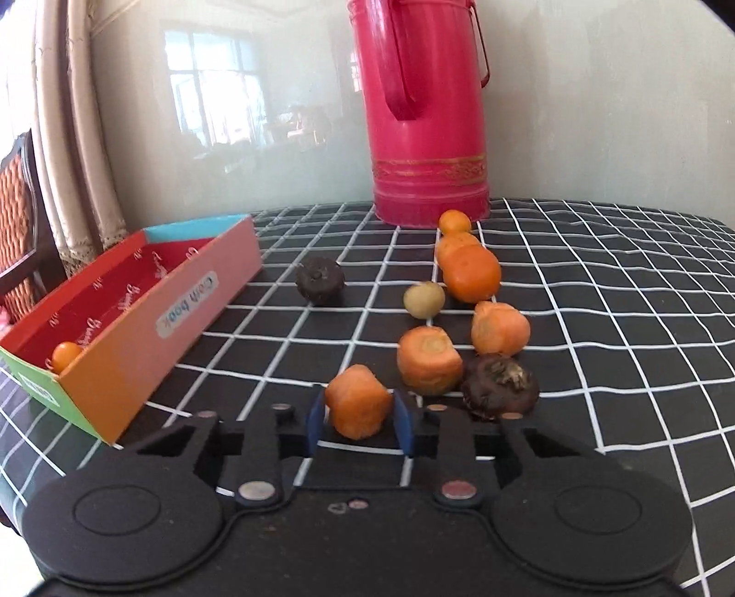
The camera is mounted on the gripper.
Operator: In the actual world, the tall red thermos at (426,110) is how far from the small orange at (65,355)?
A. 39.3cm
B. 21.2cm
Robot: A
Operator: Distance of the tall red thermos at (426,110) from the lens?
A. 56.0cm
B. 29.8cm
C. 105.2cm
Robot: B
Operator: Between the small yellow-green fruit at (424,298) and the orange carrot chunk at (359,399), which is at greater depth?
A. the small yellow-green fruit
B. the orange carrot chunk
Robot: A
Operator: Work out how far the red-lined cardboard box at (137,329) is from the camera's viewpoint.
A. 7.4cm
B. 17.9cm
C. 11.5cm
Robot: B
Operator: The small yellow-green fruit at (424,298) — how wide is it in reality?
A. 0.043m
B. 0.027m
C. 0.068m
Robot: B
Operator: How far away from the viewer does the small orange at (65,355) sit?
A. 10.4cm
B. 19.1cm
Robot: B
